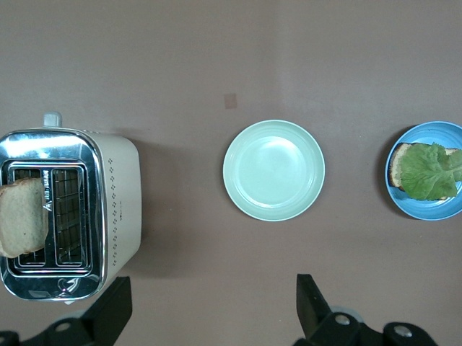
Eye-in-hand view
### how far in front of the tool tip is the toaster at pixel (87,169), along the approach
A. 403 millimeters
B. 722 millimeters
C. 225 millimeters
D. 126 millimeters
C.

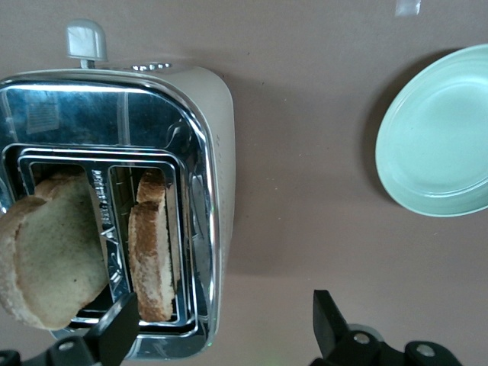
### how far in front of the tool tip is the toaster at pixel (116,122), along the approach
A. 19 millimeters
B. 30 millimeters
A.

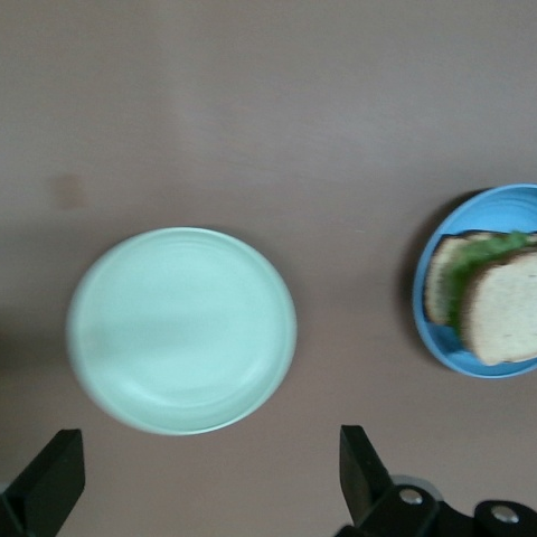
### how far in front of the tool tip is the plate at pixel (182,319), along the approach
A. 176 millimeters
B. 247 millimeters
B.

